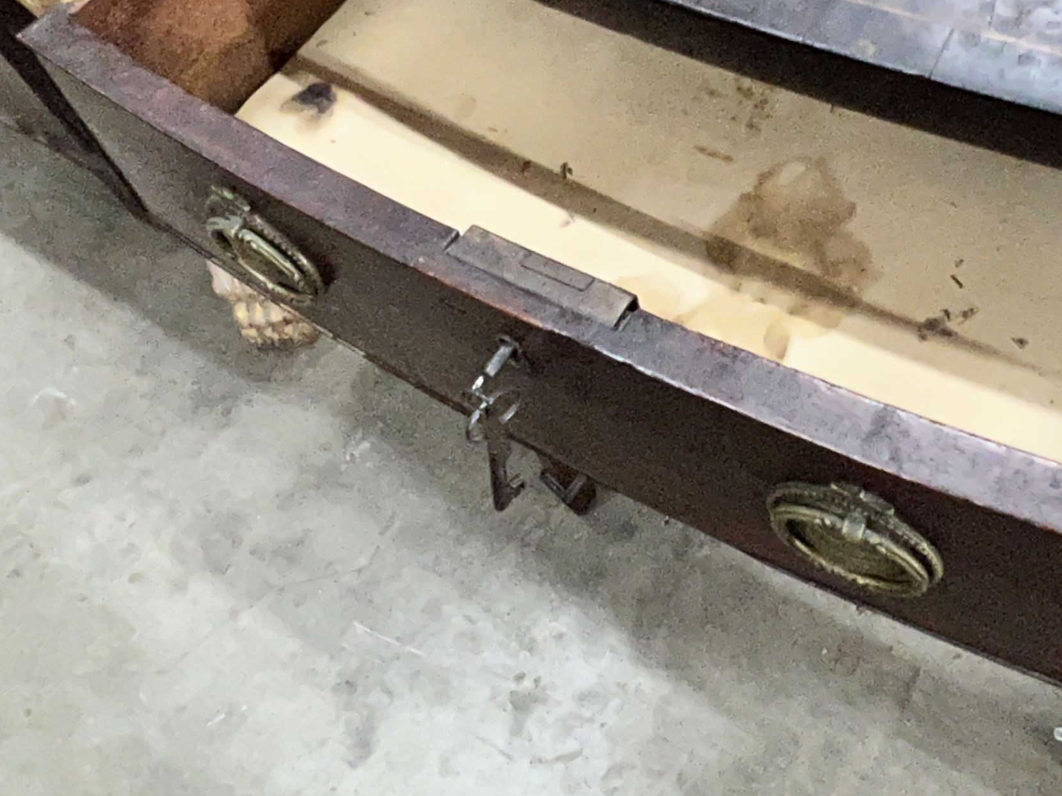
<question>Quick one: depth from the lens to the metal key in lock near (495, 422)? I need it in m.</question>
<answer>approx. 0.770 m</answer>
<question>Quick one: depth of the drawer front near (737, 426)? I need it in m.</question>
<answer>approx. 0.633 m</answer>
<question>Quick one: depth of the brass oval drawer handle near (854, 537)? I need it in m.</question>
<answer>approx. 0.644 m</answer>
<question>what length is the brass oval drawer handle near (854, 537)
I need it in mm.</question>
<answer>approx. 80 mm</answer>
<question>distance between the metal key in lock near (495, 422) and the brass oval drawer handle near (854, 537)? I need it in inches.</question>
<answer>approx. 8.3 in</answer>
